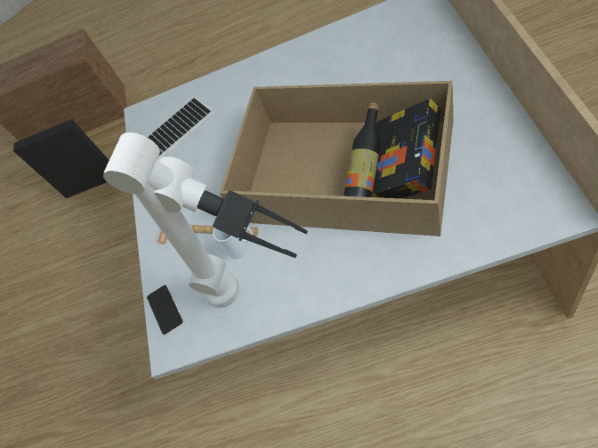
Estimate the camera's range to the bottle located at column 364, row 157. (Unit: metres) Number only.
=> 1.52
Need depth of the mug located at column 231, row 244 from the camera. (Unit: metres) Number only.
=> 1.56
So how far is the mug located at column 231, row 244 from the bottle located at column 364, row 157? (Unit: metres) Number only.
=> 0.44
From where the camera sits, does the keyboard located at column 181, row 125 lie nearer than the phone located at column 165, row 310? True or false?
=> false
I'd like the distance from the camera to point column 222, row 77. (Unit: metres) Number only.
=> 2.05
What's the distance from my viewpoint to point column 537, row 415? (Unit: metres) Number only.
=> 1.83
